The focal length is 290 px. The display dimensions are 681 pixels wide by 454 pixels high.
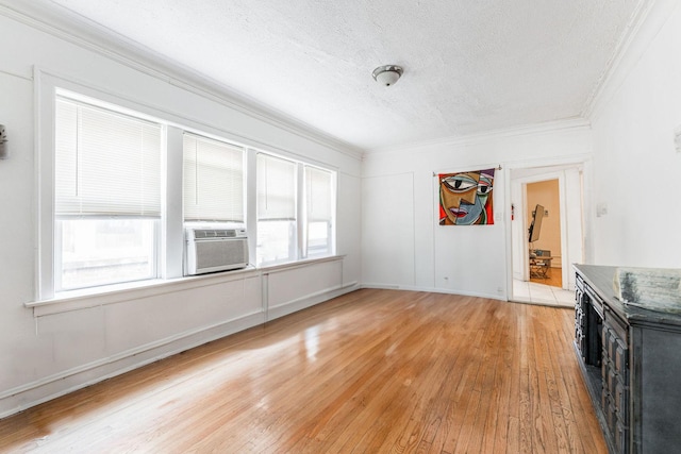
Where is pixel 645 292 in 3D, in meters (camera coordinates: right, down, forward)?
(1.33, 0.29, 1.27)

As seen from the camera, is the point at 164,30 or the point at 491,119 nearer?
the point at 164,30

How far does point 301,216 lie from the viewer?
4.69 m

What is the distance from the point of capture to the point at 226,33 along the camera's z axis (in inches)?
92.9

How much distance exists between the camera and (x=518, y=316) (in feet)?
12.9

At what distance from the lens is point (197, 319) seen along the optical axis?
3033 mm

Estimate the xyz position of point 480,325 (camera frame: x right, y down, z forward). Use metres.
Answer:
(1.71, 1.21, 3.57)

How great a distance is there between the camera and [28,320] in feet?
6.60

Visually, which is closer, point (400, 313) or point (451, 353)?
point (451, 353)

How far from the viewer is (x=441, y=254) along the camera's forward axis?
534 centimetres

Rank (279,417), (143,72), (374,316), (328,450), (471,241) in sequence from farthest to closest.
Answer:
(471,241), (374,316), (143,72), (279,417), (328,450)

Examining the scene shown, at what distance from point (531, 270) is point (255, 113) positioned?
7.48 metres

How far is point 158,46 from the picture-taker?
2.53 m

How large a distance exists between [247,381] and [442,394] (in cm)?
150

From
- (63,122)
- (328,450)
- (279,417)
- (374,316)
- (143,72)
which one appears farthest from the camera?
(374,316)

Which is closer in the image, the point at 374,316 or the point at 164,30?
the point at 164,30

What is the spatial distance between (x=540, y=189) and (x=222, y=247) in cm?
872

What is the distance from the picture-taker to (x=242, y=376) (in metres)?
2.41

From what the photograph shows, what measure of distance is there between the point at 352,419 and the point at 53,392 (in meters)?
2.16

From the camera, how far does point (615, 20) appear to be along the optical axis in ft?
7.42

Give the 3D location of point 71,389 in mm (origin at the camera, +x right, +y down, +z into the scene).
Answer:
(-2010, 1218, 2184)

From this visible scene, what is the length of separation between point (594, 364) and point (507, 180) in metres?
3.22

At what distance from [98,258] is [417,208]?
4722 mm
